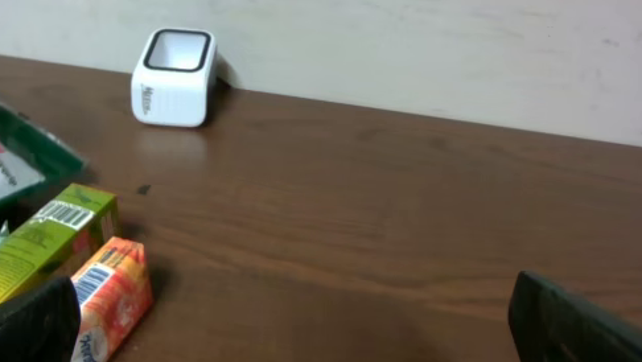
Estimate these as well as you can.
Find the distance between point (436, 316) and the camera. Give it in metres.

0.313 m

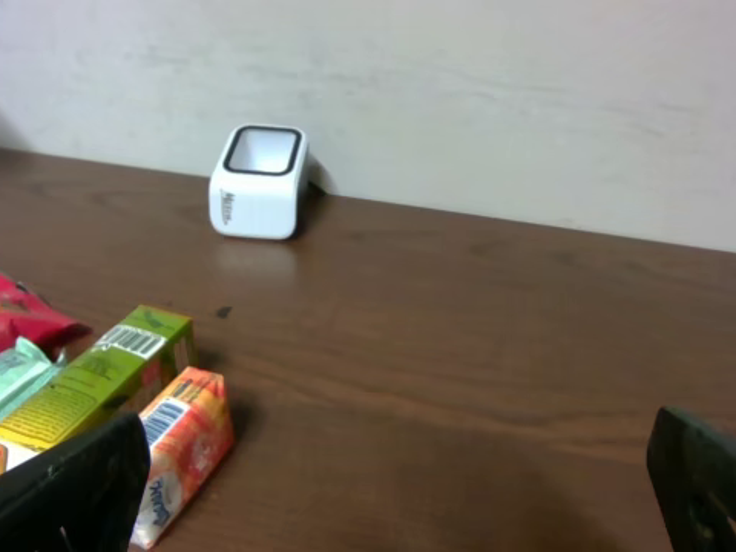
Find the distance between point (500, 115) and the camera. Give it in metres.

0.537 m

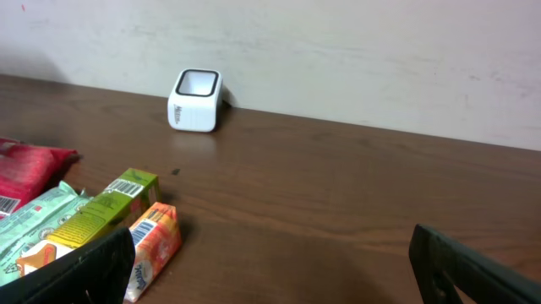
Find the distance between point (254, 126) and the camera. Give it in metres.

0.551 m

